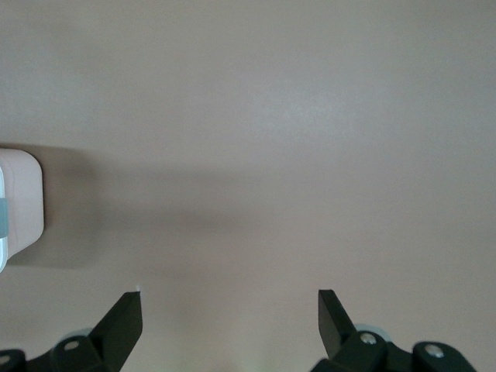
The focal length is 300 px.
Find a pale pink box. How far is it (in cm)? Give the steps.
Pixel: (19, 201)
Opposite edges: (22, 150), (22, 249)
Size in pixels = 249 − 150 = 99 px
Actual size ≈ 18.6 cm
Depth = focal length × actual size ÷ size in pixels = 300 × 18.6 ÷ 99 = 56.4 cm
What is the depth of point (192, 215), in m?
0.617
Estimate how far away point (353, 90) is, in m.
0.571
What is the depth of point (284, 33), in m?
0.555
